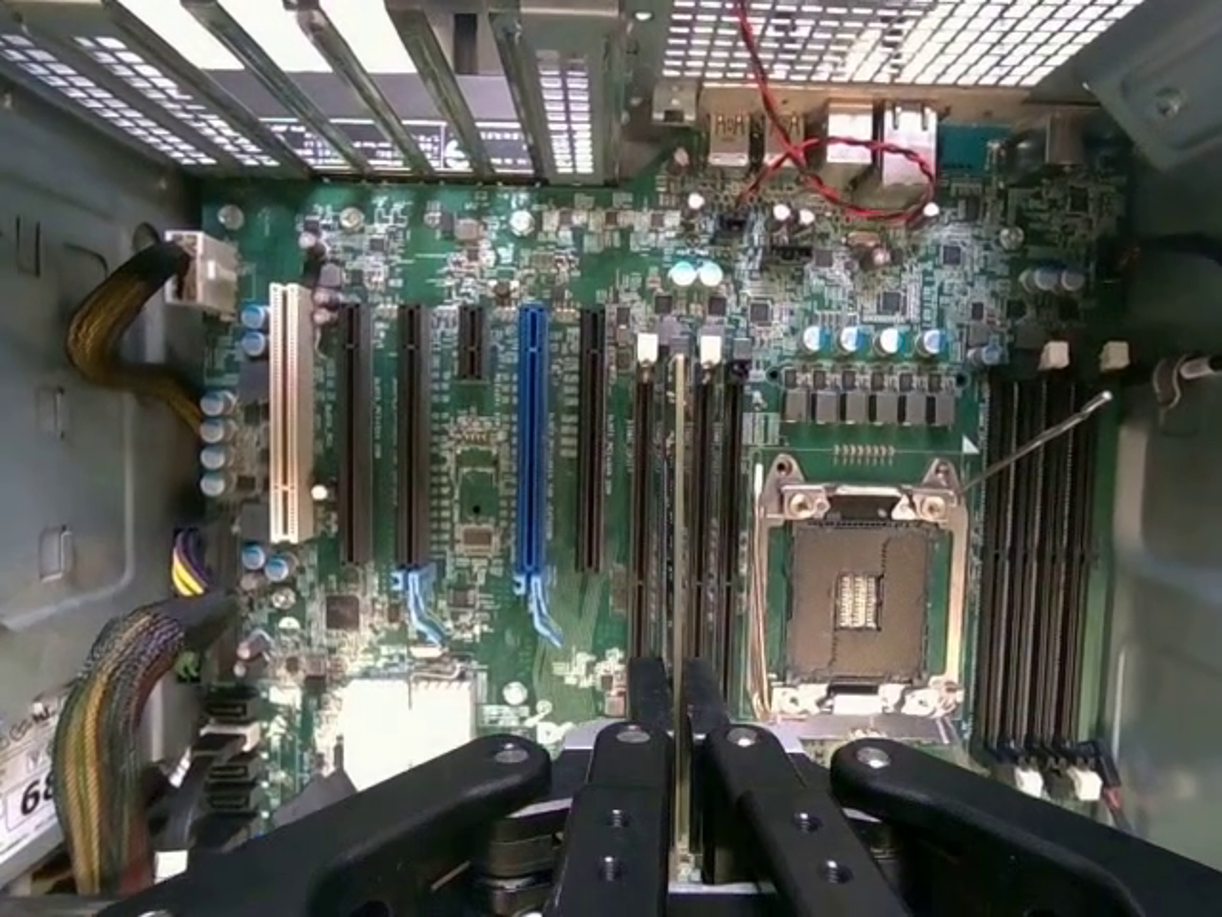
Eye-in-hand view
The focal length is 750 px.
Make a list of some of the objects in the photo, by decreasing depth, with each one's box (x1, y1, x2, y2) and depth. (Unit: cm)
1. green motherboard: [204, 128, 1125, 810]; 26.1 cm
2. multicolored cable bundle: [170, 529, 212, 598]; 22.5 cm
3. multicolored cable bundle: [67, 243, 202, 432]; 19.0 cm
4. multicolored cable bundle: [53, 606, 185, 896]; 18.4 cm

